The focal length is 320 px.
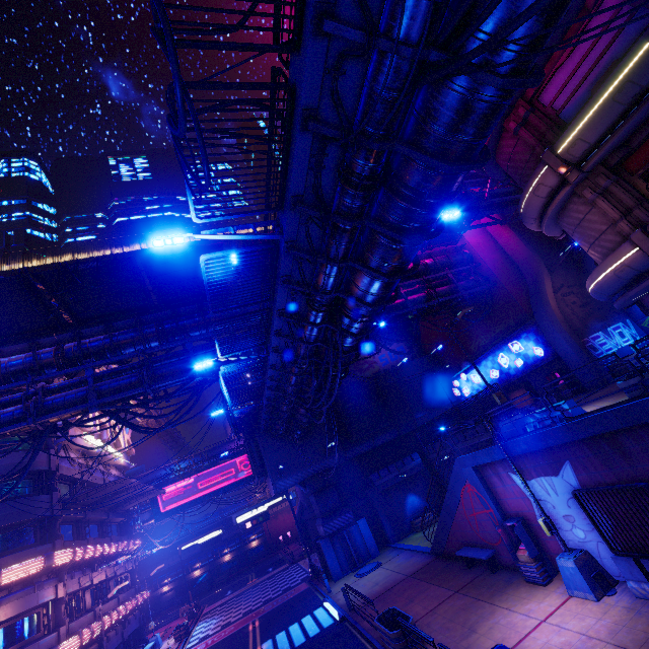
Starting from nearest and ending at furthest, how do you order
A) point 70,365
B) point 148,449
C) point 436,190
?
1. point 436,190
2. point 70,365
3. point 148,449

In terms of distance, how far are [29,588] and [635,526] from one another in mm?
29181

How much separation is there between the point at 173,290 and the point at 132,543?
2866cm

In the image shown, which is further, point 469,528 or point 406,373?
point 406,373

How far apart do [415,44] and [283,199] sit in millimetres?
4134

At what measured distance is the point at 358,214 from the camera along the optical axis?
7988 mm

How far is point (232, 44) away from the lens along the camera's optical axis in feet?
17.0

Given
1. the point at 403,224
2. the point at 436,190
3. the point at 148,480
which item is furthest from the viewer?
the point at 148,480

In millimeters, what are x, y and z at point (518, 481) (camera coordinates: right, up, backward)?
(7579, -6114, -12664)

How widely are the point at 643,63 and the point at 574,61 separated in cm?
333

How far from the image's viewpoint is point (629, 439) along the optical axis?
28.9 ft

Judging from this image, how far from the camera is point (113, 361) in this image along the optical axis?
17.6m

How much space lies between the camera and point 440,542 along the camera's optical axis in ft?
61.1

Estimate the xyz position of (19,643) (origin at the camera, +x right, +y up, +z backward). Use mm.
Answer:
(-16522, -17291, -17594)

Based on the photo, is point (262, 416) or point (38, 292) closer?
point (38, 292)

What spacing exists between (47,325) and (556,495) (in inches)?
955

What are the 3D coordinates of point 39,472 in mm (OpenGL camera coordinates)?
(-19546, -10103, -22219)

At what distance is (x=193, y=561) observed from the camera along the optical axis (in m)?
56.6

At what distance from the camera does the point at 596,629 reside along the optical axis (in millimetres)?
8695

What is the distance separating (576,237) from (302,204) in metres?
13.8

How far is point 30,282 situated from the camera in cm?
1389

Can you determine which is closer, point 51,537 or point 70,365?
point 70,365

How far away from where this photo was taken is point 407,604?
49.6 ft
